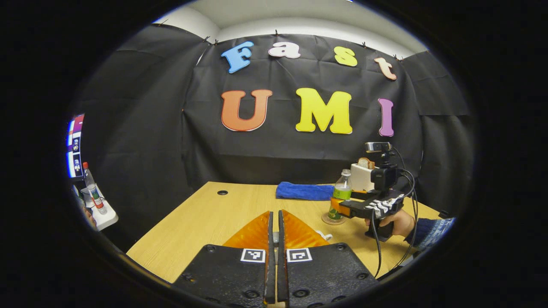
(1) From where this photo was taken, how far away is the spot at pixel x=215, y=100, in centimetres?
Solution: 72.1 centimetres
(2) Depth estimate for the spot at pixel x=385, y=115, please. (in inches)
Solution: 24.0 inches
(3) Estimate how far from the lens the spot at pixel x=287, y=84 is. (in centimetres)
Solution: 69.2 centimetres
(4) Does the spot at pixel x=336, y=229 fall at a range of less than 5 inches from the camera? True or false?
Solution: false
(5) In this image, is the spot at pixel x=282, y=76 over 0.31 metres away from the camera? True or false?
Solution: true
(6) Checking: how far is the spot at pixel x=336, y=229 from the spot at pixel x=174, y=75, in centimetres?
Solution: 119.5 centimetres
